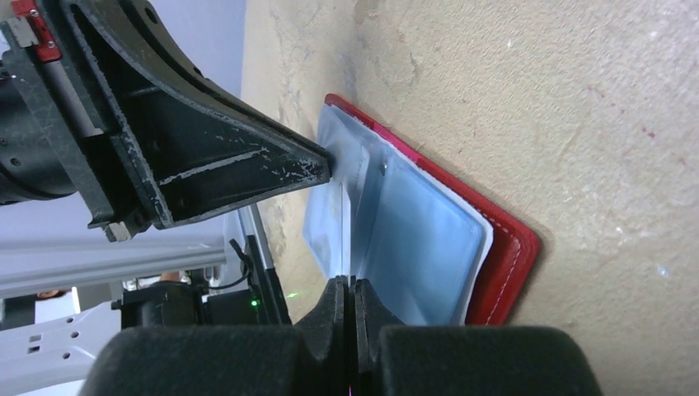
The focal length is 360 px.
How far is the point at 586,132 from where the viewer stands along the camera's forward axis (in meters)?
0.088

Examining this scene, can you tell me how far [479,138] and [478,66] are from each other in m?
0.023

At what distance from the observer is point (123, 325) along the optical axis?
0.350 meters

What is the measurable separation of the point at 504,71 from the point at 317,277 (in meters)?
0.211

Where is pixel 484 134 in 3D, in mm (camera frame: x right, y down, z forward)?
(42, -22, 118)

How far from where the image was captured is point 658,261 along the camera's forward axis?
0.077 meters

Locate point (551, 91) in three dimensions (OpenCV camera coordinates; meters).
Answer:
(0.052, -0.030, 0.095)

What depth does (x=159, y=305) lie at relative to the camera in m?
0.368

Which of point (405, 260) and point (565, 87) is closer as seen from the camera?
point (565, 87)

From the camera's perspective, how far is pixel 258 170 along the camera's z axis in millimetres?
178

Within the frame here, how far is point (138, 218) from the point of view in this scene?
0.162 meters

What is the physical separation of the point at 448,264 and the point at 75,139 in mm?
152

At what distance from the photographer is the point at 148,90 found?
0.492 ft

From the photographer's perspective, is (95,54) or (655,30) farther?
(95,54)

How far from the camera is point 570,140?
0.301 feet

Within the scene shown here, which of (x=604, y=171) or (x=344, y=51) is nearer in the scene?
(x=604, y=171)

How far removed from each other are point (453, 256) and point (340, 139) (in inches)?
3.51
